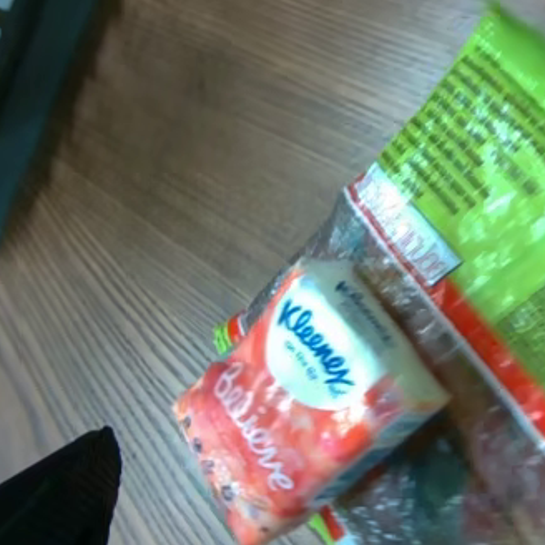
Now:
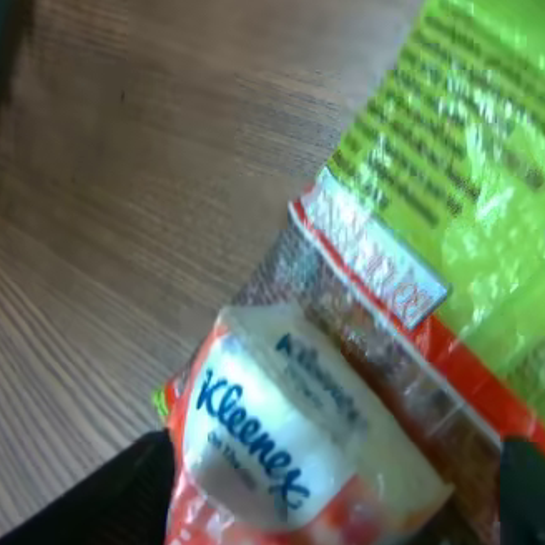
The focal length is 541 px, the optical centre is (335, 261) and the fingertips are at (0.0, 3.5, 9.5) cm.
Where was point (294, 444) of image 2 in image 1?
[347, 351]
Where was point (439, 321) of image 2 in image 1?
[451, 283]
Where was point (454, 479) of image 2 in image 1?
[453, 392]
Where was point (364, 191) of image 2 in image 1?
[404, 184]
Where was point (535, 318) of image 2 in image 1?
[520, 285]
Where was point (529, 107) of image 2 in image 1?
[531, 134]
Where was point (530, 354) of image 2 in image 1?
[514, 310]
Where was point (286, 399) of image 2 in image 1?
[344, 321]
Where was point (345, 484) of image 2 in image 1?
[379, 379]
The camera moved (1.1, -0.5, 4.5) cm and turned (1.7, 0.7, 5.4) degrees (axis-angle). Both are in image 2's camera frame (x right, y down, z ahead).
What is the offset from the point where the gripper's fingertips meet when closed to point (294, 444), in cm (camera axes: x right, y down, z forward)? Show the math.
In image 1: (347, 351)
Lens distortion: small
Without the rotation = (347, 351) rotated by (-1.7, -0.7, -5.4) degrees = (350, 366)
Shift in y = 366 − 444 = -78 px
Pixels from centre = 366 − 261 = 105 px
Depth = (focal length × move down − pixels from centre × move ahead) / shift = (541 × (-0.5) − 105 × 4.5) / (-78) = (-270.5 − 472.5) / (-78) = -743 / (-78) = 9.5 cm
Right of the camera = (x − centre x) × depth / focal length = (294 − 335) × 9.5 / 541 = -0.7 cm
Down from the camera = (y − centre y) × depth / focal length = (444 − 261) × 9.5 / 541 = 3.2 cm
From the fingertips = (right, down, depth) − fingertips = (-0.7, 3.2, 9.5) − (0.0, 3.5, 9.5) = (-0.7, -0.3, 0.0) cm
Would closing now pinch that exact spot? yes
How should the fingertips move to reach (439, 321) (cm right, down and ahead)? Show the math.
In image 1: (451, 283)
Lens distortion: small
Without the rotation = (451, 283) rotated by (-1.7, -0.7, -5.4) degrees = (447, 288)
Shift in y = 288 − 321 = -33 px
Pixels from centre = 288 − 261 = 27 px
Depth = (focal length × move down − pixels from centre × move ahead) / shift = (541 × (-0.5) − 27 × 4.5) / (-33) = (-270.5 − 121.5) / (-33) = -392 / (-33) = 11.9 cm
Right of the camera = (x − centre x) × depth / focal length = (439 − 335) × 11.9 / 541 = 2.3 cm
Down from the camera = (y − centre y) × depth / focal length = (321 − 261) × 11.9 / 541 = 1.3 cm
From the fingertips = (right, down, depth) − fingertips = (2.3, 1.3, 11.9) − (0.0, 3.5, 9.5) = (2.3, -2.2, 2.4) cm
Would closing now pinch that exact spot? no
